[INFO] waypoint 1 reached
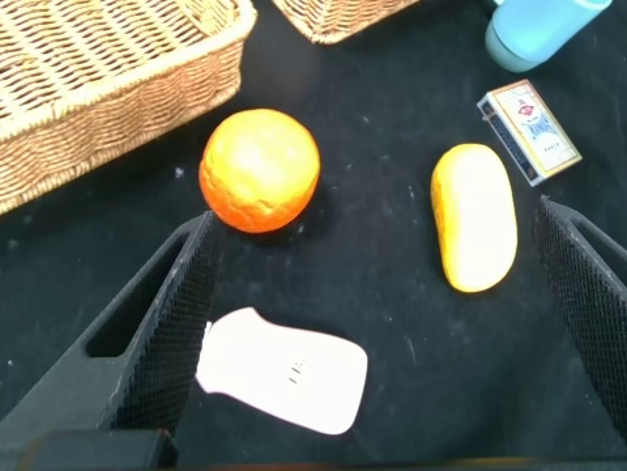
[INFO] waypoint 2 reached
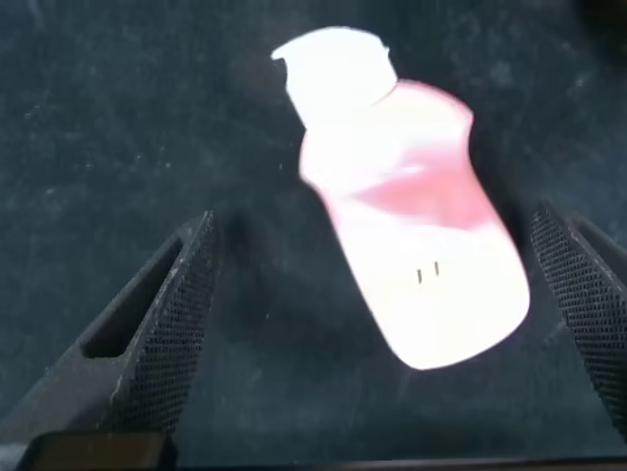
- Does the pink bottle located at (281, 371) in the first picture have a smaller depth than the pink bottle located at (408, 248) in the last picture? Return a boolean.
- false
